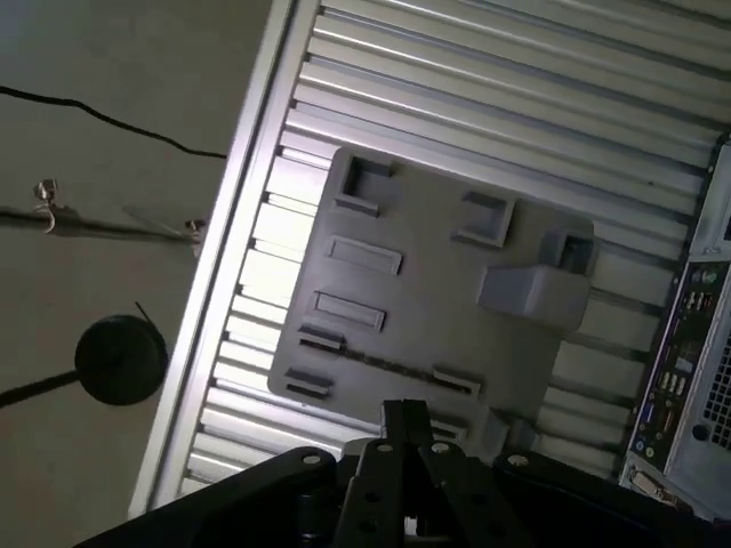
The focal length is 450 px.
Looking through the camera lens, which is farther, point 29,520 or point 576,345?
point 29,520

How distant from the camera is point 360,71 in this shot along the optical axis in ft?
1.201

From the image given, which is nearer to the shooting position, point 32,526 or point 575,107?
point 575,107

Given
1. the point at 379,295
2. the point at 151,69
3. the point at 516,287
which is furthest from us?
the point at 151,69

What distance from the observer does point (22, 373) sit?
3.924ft

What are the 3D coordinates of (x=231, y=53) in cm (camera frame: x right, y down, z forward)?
(-34.8, -58.2, 115.4)

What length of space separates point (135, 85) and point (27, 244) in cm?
51.0

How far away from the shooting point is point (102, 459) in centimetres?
120.3

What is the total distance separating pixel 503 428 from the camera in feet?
1.065

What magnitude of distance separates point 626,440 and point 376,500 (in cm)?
35.3

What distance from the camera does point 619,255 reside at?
0.365 metres

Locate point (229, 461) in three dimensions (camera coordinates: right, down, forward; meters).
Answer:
(-0.114, 0.152, 0.372)

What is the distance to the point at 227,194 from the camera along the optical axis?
0.368 meters

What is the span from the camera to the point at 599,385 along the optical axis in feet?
1.200

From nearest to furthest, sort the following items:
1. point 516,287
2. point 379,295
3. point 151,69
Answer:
point 516,287 → point 379,295 → point 151,69

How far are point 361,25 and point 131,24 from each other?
109.3cm

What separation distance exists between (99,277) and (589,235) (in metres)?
1.218

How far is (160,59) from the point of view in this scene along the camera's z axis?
45.56 inches

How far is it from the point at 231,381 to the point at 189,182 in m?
0.927

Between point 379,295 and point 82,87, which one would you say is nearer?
point 379,295

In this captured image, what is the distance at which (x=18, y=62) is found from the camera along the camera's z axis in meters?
1.172

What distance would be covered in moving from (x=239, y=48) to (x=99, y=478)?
1.202 meters

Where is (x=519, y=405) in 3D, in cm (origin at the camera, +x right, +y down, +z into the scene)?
(12.3, 10.2, 36.1)
